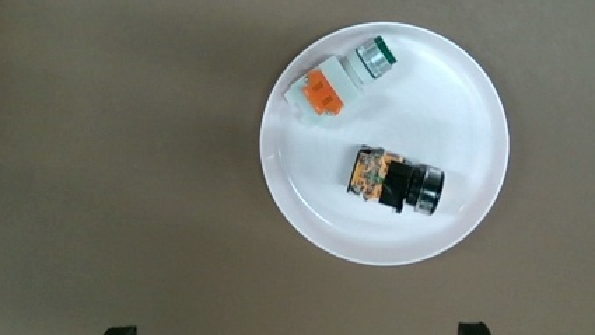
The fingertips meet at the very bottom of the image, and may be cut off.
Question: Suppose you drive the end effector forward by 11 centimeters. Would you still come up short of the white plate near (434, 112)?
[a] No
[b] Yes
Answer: [b]

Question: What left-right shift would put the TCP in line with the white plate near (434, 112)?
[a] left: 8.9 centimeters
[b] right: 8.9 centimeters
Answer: [b]

